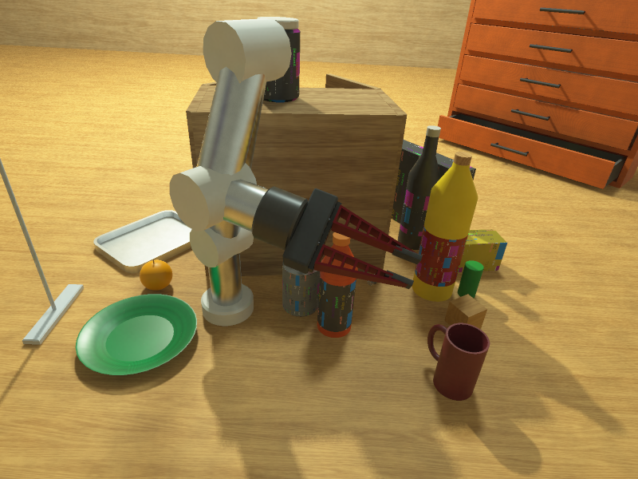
the depth at the tray seen at (144, 241)? Tell me briefly.
Depth: 1.033 m.
the depth at the cylinder seen at (470, 279)? Tell me briefly.
Depth: 0.874 m.
the depth at point (419, 310)? Tell me briefly.
Depth: 0.866 m.
the depth at the plate seen at (135, 334)? Tell me briefly.
Depth: 0.766 m.
the depth at the block seen at (466, 311)? Tell me briefly.
Depth: 0.792 m.
the depth at point (191, 426)? Tell me briefly.
Depth: 0.621 m.
Going by depth from the camera, is point (301, 120) the nearer one relative to point (394, 224)? (Y/N)
Y
